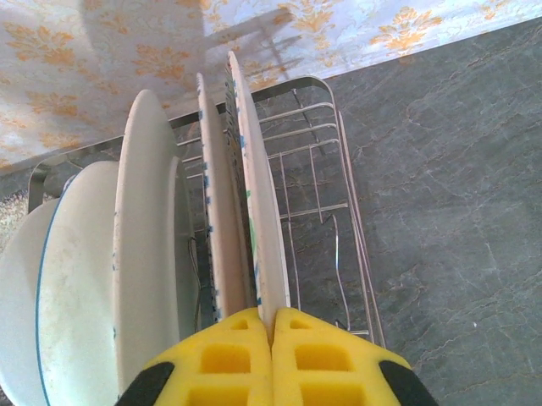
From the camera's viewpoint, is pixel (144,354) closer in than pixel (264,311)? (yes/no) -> no
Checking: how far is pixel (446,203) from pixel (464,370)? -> 0.137 metres
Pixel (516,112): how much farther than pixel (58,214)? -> 0.103 metres
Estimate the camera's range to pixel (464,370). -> 0.264 metres
